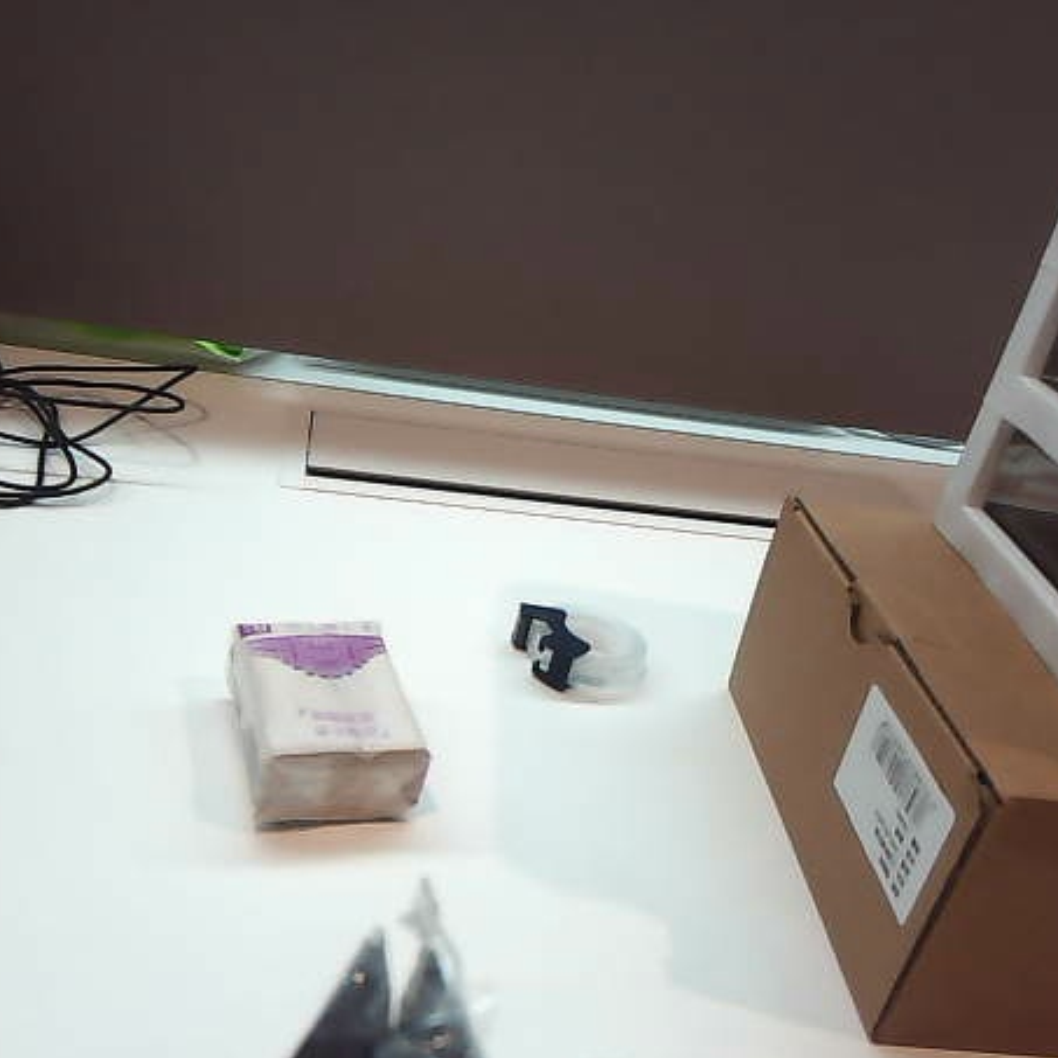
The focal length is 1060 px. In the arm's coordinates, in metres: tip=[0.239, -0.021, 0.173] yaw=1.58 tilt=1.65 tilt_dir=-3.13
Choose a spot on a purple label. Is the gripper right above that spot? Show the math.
Purple label: pixel (321, 657)
Where the gripper would land: below the picture
Offset right in the picture ≈ -0.038 m
Offset up in the picture ≈ 0.244 m
Picture right, in the arm's axes = (cos(yaw), sin(yaw)) = (cos(1.58), sin(1.58)) = (-0.009, 1.000)
Picture up, in the arm's axes = (-sin(yaw), cos(yaw)) = (-1.000, -0.009)
Move = offset right × picture right + offset up × picture up = -0.038 × (-0.009, 1.000) + 0.244 × (-1.000, -0.009) = (-0.244, -0.040) m
Goal = tip + move = (0.239, -0.021) + (-0.244, -0.040) = (-0.005, -0.061) m
Length of the move = √((-0.244)² + (-0.040)²) = 0.247 m
Lined up (within 0.02 m)? 0.247 ≥ 0.02, so no
